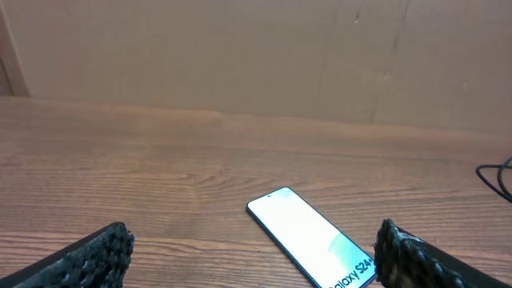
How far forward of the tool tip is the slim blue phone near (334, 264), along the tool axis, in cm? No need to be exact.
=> ~12cm.
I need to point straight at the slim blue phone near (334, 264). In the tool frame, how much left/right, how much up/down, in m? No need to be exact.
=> Right 0.08m / down 0.16m.
